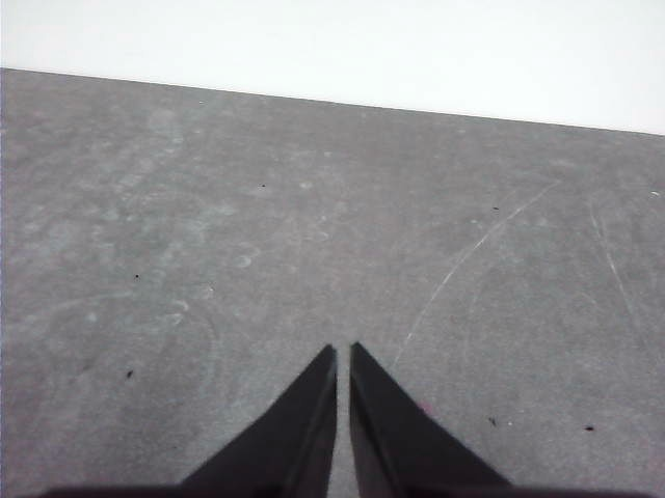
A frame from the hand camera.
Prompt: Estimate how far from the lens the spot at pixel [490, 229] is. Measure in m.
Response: 0.42 metres

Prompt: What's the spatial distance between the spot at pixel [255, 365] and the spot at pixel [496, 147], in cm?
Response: 46 centimetres

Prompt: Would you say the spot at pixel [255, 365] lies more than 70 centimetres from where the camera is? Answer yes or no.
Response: no

